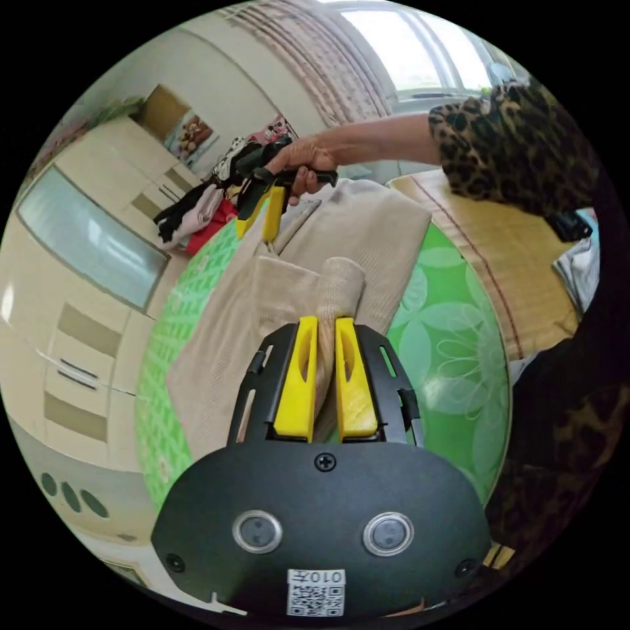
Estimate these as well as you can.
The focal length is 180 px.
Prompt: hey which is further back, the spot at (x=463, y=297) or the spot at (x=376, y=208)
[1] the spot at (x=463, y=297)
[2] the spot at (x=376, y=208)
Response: [2] the spot at (x=376, y=208)

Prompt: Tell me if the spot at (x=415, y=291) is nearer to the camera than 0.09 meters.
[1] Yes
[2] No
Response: [2] No

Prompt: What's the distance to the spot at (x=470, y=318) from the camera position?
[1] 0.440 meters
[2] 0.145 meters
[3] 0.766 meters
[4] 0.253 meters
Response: [2] 0.145 meters

